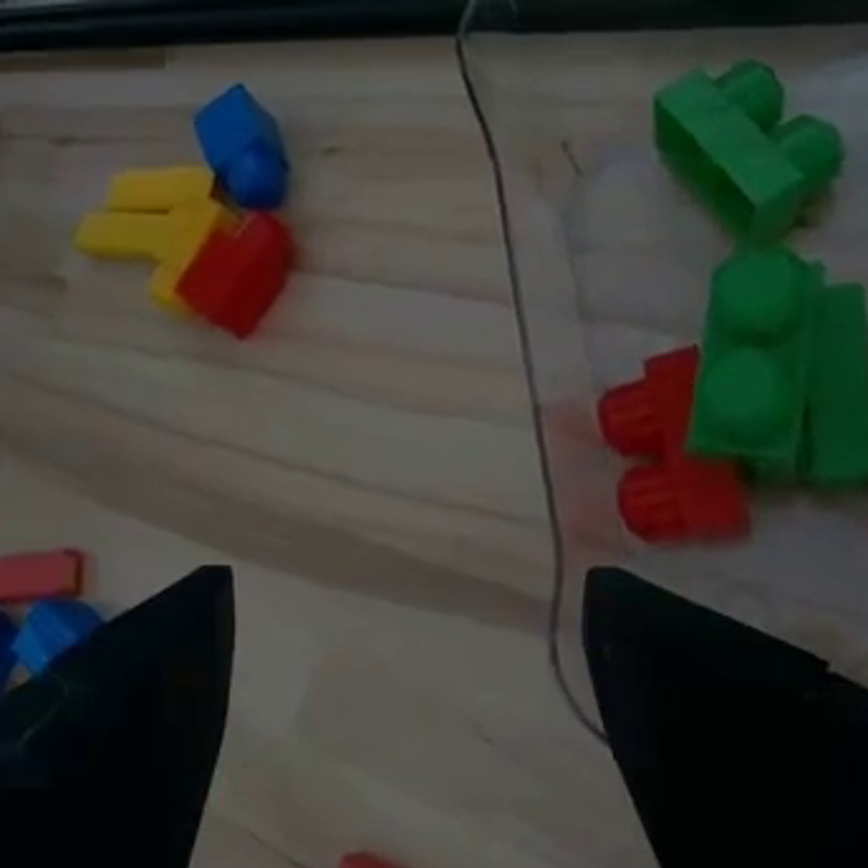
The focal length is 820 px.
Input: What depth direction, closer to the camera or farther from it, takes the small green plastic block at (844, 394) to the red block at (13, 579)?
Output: Farther
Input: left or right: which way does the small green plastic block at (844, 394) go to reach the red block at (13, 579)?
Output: Left
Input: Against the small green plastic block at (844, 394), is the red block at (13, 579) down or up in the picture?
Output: Down
